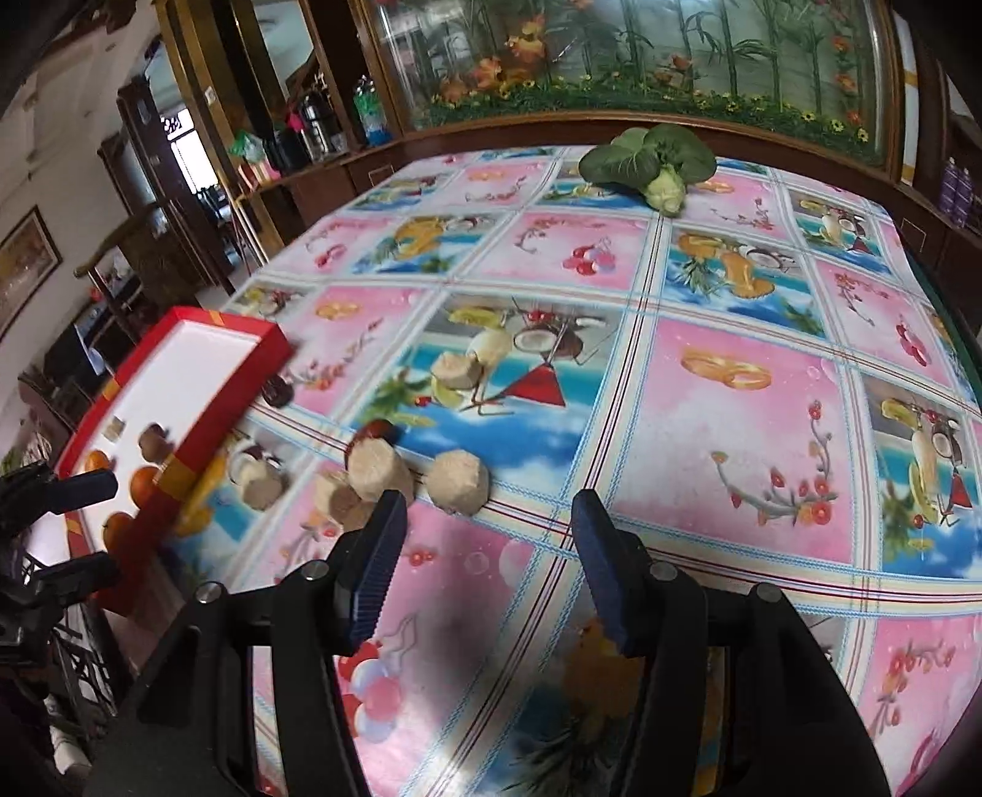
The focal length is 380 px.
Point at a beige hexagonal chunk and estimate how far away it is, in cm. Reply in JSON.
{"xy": [458, 482], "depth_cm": 14.7}
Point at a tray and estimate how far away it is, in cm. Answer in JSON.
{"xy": [199, 369], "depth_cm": 27.9}
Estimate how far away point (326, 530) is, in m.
0.163
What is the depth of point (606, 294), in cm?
23.1
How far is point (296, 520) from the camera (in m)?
0.169
